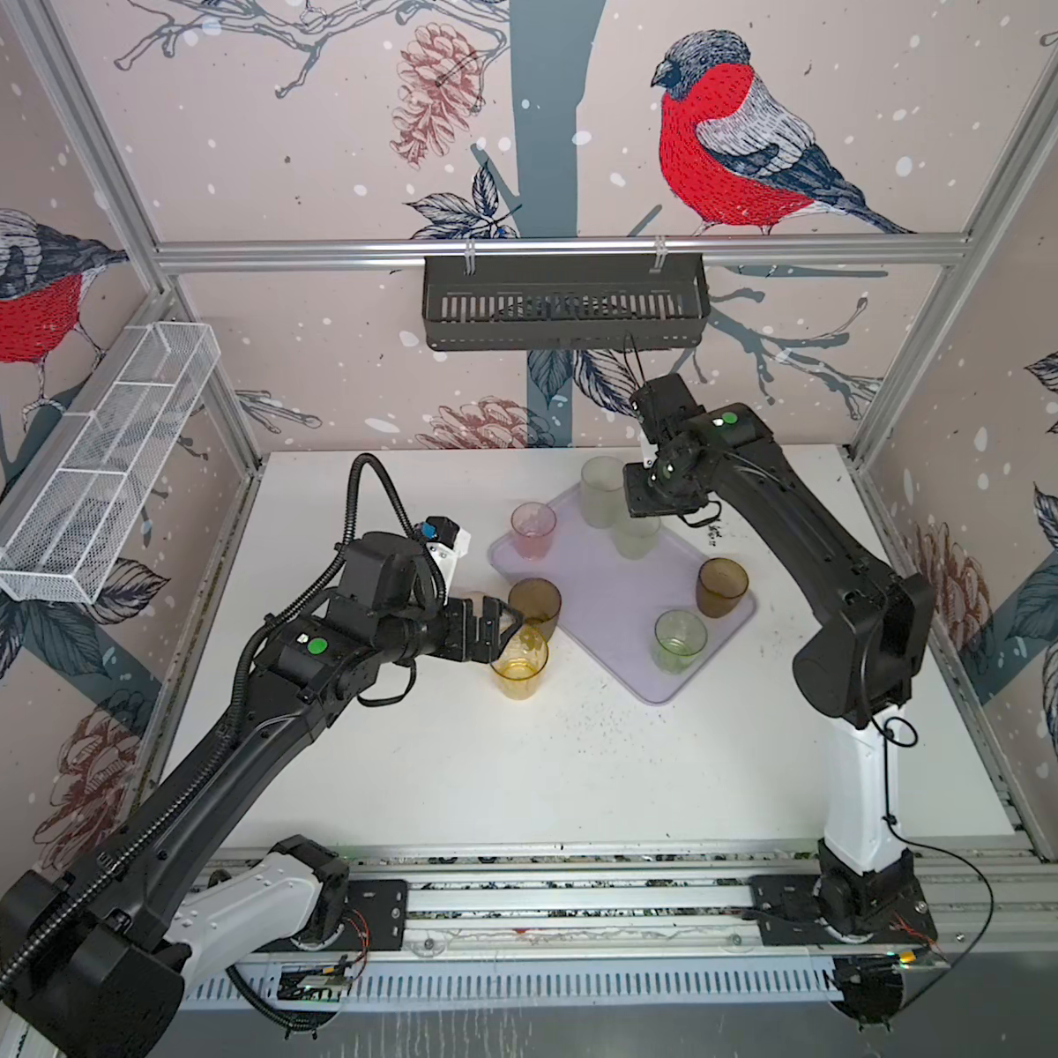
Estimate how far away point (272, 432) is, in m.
1.227
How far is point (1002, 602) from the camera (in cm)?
89.5
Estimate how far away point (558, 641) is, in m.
0.980
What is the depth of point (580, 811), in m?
0.824
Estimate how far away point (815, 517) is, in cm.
57.6
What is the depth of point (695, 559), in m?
1.075
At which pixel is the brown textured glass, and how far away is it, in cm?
(722, 582), 99.6 cm
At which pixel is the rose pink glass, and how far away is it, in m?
(532, 524), 1.082 m
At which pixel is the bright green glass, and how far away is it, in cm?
(679, 639), 96.3 cm
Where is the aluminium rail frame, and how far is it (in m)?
(987, 897), 0.692 m
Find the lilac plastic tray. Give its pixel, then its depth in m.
(610, 594), 1.005 m
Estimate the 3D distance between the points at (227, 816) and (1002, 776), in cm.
99.8
